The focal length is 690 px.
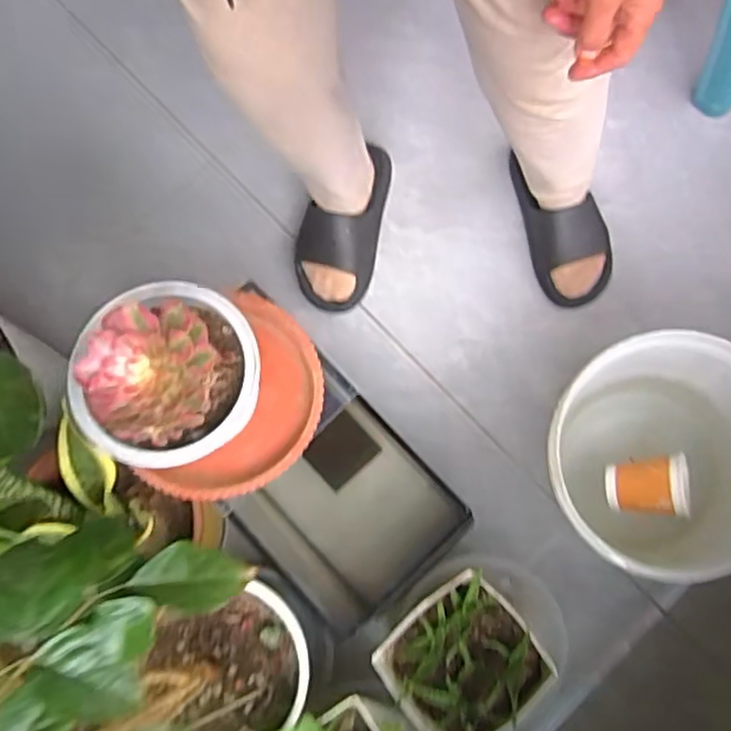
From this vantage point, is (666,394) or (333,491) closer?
(666,394)

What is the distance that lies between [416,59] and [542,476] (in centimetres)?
71.5

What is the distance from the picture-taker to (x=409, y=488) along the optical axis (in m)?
0.947

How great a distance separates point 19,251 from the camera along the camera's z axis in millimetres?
1191

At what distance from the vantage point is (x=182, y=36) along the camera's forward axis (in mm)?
1246

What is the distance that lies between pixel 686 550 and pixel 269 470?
518mm

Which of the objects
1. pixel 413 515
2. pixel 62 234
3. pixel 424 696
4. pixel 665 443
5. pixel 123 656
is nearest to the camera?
pixel 123 656

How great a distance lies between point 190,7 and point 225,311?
10.65 inches

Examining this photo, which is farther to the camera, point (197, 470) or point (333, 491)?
point (333, 491)

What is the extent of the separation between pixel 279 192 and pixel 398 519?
1.781 feet

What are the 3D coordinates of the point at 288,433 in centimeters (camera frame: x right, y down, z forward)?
(-8.1, 7.9, 79.7)

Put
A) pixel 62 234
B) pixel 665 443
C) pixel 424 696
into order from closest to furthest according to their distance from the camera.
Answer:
pixel 424 696
pixel 665 443
pixel 62 234

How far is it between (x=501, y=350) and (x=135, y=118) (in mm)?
731

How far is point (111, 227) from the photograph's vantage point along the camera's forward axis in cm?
121.6

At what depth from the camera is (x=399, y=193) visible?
110.2 cm

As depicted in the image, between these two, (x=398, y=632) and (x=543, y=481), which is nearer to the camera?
(x=398, y=632)

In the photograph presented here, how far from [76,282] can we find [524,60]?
0.845m

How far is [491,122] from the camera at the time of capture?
1.109 meters

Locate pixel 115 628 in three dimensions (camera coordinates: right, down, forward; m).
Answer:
(-0.121, 0.132, 0.360)

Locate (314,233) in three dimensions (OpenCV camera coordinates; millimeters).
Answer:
(-67, -192, 1059)

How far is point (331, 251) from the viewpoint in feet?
3.450

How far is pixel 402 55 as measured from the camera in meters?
1.164

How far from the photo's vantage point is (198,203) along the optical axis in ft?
3.905
